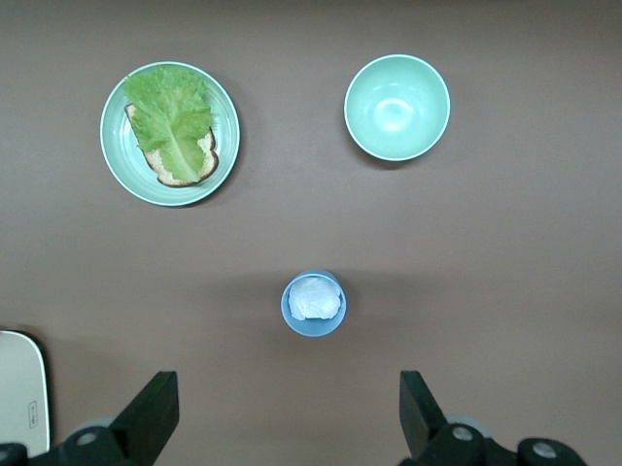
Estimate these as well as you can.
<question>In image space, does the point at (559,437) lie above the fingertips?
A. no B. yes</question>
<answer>A</answer>
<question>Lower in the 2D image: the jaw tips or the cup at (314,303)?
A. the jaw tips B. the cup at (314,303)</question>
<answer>A</answer>
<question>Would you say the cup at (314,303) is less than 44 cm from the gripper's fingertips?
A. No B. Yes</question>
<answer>B</answer>
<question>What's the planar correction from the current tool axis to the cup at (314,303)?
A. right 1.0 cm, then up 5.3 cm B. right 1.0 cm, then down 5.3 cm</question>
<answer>B</answer>
